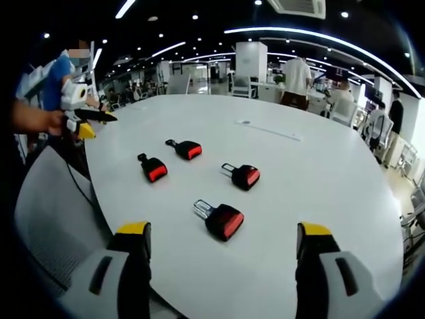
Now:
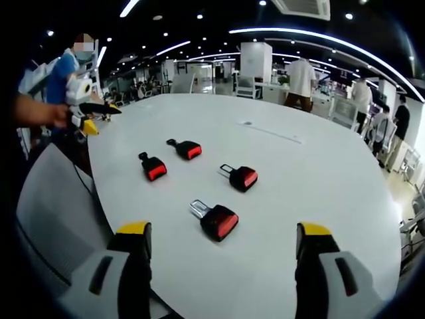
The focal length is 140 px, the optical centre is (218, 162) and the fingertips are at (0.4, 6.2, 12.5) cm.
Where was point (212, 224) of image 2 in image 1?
[218, 224]
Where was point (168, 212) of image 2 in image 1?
[170, 214]
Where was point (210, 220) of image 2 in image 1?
[215, 220]
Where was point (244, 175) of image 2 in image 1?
[247, 173]
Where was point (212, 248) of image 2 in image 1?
[217, 249]
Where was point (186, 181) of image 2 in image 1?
[187, 181]
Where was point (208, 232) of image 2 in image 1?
[214, 232]
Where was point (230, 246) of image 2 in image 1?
[234, 246]
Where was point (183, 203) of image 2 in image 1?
[186, 204]
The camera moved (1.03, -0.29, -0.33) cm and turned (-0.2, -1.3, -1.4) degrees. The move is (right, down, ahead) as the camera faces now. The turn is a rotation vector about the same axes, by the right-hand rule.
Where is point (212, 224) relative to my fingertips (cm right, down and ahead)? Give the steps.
In image 1: (218, 224)
Lens distortion: small
With the camera's turn undone = (218, 224) rotated by (0.2, 1.3, 1.4) degrees = (220, 223)
Disparity in x = 220 - 212 = 8 px, too small to triangulate
Depth ≈ 19.9 cm
Right of the camera ≈ -0.9 cm
Down from the camera ≈ 9.5 cm
From the fingertips = (right, down, depth) - fingertips = (-0.9, 9.5, 19.9) - (0.4, 6.2, 12.5) = (-1.3, 3.3, 7.4) cm
Between the fingers? no
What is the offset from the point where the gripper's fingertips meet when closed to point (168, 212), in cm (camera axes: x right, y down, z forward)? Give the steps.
In image 1: (170, 214)
Lens distortion: small
With the camera's turn undone = (170, 214) rotated by (0.2, 1.3, 1.4) degrees = (172, 212)
Disparity in x = 172 - 168 = 4 px, too small to triangulate
Depth ≈ 24.2 cm
Right of the camera ≈ -9.4 cm
Down from the camera ≈ 9.5 cm
From the fingertips = (right, down, depth) - fingertips = (-9.4, 9.5, 24.2) - (0.4, 6.2, 12.5) = (-9.8, 3.3, 11.7) cm
Between the fingers? no
